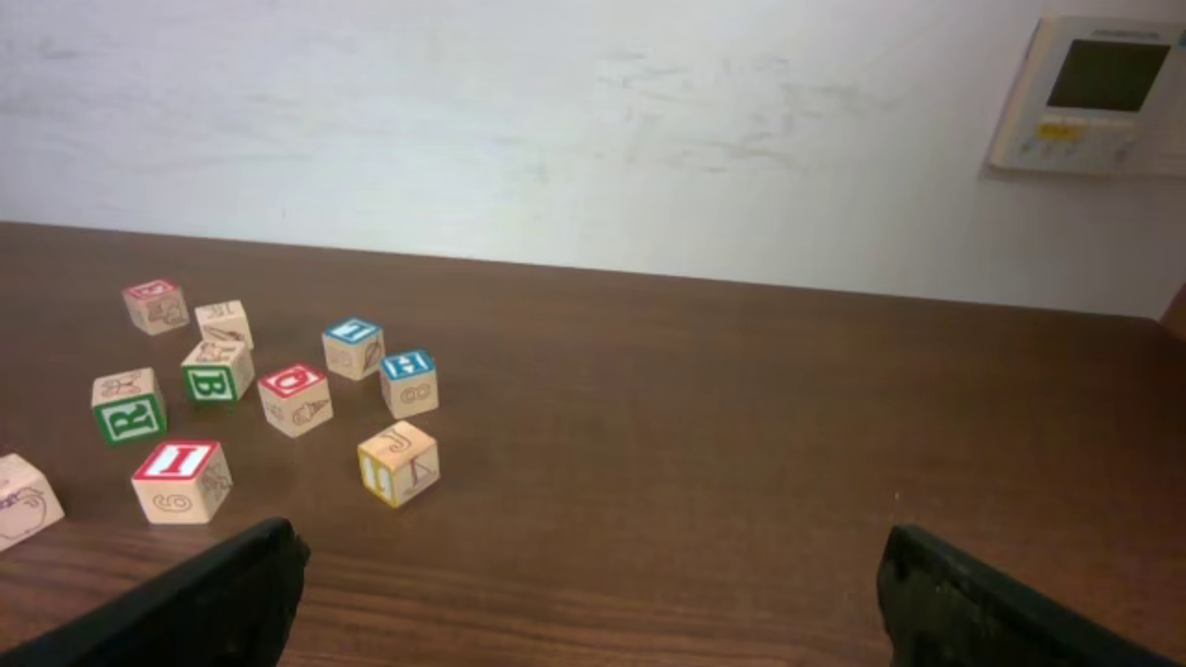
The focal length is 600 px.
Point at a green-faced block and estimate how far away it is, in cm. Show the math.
Location: (125, 391)
Opposite edges: (120, 373), (136, 439)
Size in pixels = √((136 − 120)² + (439 − 373)²) = 68 px
Real size ≈ 4.2 cm
Distance from the camera = focal length × real size ÷ size in pixels = 600 × 4.2 ÷ 68 = 37.1 cm
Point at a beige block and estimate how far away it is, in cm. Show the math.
Location: (182, 482)
Opposite edges: (182, 441), (182, 523)
Size in pixels = 523 − 441 = 82 px
Real size ≈ 4.1 cm
Distance from the camera = focal length × real size ÷ size in pixels = 600 × 4.1 ÷ 82 = 30.0 cm
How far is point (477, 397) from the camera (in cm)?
42.0
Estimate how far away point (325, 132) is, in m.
0.578
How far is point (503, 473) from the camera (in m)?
0.356
